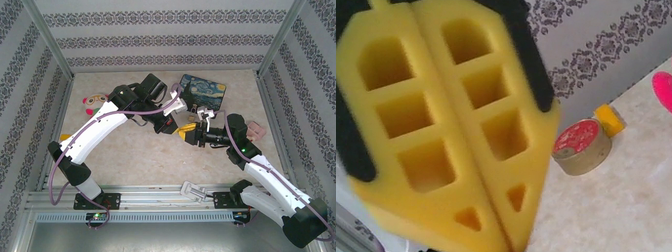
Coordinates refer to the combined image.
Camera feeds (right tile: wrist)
Q1. Give me the range from the camera to the tape roll at [581, 147]. Report lengths in cm. Answer in JSON.
A1. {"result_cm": 60.8}

Q2. I'd like to know the distance between pixel [628, 89] and pixel [368, 146]. Report lengths in cm. Answer in JSON.
A2. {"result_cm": 70.6}

Q3. Depth check: which is nearer the camera, pixel [586, 95] or pixel [476, 33]? Answer in JSON.
A3. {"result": "pixel [476, 33]"}

Q4. Of the two, pixel [368, 146] and pixel [554, 166], which one is farther back? Answer in JSON.
A4. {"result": "pixel [554, 166]"}

Q5. Which is nearest the camera out of pixel [626, 100] and pixel [603, 142]? Answer in JSON.
A5. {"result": "pixel [603, 142]"}

